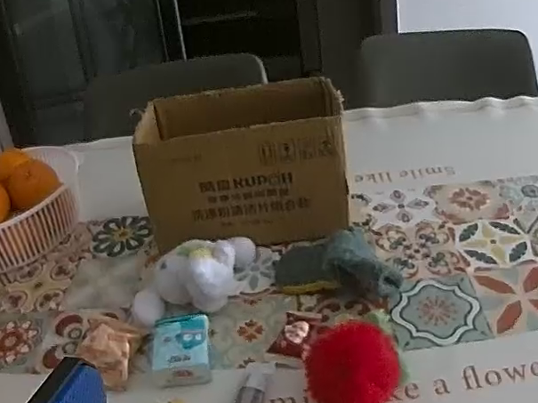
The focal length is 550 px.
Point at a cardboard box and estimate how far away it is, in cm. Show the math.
Location: (243, 161)
Opposite edges: (140, 181), (343, 153)
Span in the image = √((343 − 140)² + (181 − 153)²) = 205 px
Real span ≈ 22.4 cm
Distance = focal length × real span / span in the image = 550 × 22.4 / 205 = 60.1 cm
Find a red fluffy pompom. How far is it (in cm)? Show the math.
Location: (352, 361)
Opposite edges: (307, 375), (398, 361)
Span in the image = √((398 − 307)² + (375 − 361)²) = 92 px
Real span ≈ 7.4 cm
Distance = focal length × real span / span in the image = 550 × 7.4 / 92 = 44.2 cm
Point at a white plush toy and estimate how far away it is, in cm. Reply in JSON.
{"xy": [194, 273], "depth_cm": 51.4}
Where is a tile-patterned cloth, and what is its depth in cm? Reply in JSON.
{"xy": [525, 253], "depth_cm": 58.9}
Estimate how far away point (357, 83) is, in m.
1.030
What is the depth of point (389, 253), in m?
0.613
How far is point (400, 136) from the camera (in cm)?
87.8
